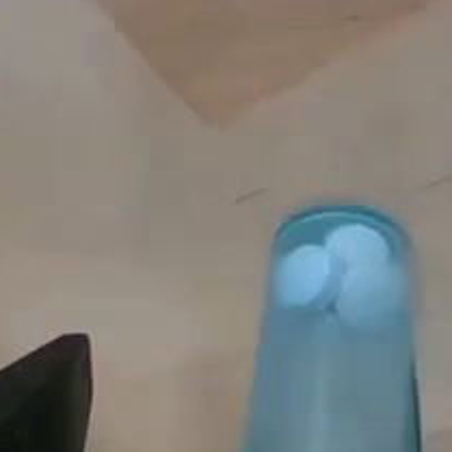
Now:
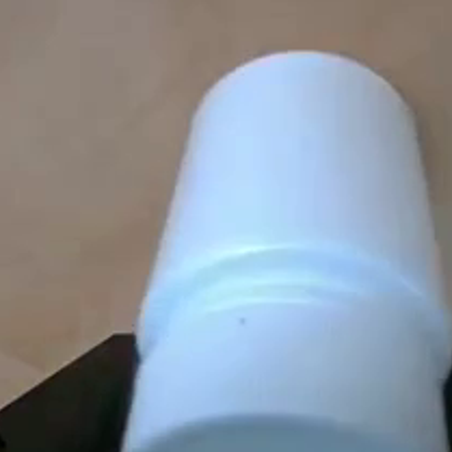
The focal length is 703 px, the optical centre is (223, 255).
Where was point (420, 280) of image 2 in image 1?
moved
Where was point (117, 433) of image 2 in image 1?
on the gripper
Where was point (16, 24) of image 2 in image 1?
out of view
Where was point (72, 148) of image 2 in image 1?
out of view
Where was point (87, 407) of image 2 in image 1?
on the gripper
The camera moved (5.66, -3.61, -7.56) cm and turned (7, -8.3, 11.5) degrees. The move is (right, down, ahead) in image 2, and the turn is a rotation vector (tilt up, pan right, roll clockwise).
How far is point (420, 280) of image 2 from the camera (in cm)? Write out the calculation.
Match in image 1: it moved, so can't triangulate
Estimated depth ~ 8.8 cm
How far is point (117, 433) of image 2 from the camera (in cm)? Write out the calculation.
Match in image 1: it moves with the camera, so can't triangulate
Estimated depth ~ 9.3 cm
